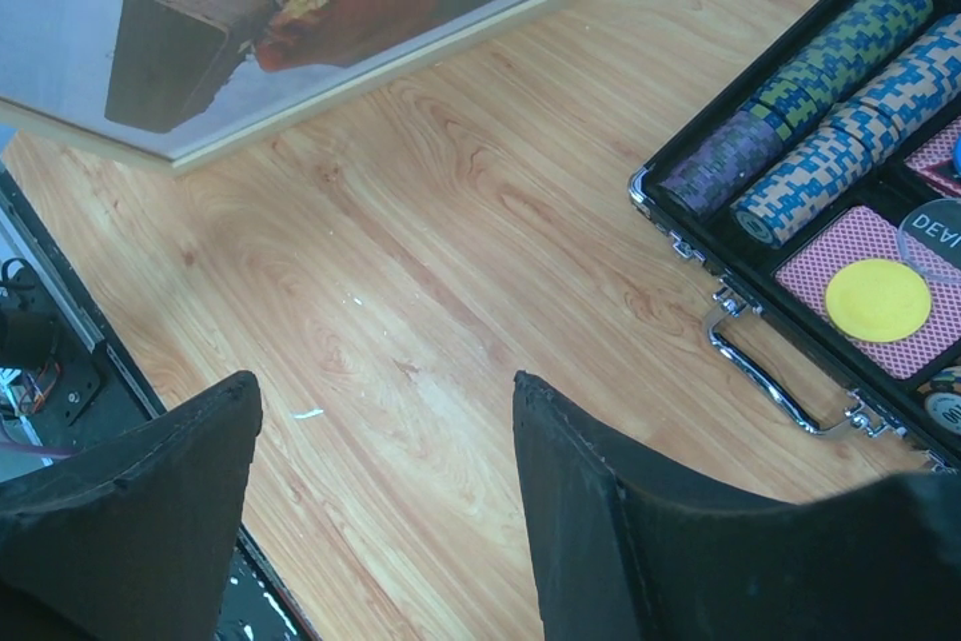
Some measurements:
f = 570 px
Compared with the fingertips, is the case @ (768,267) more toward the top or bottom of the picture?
top

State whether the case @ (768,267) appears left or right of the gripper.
right

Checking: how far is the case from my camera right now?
36.0 centimetres

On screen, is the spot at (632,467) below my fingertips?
yes

